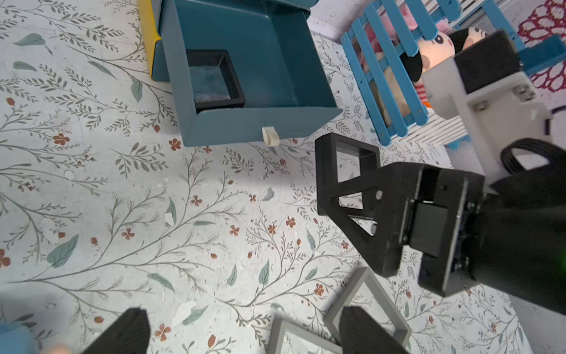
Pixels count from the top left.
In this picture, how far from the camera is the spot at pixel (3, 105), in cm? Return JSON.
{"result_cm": 23.2}

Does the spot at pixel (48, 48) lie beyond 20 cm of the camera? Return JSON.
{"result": true}

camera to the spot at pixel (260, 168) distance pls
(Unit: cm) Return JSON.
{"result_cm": 38.0}

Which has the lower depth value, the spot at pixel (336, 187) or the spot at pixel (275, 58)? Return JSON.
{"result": "spot at pixel (336, 187)"}

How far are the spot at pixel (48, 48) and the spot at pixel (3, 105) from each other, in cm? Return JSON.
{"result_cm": 9.0}

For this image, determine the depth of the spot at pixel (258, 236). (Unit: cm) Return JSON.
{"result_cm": 33.8}

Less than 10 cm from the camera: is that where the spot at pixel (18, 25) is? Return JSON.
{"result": false}

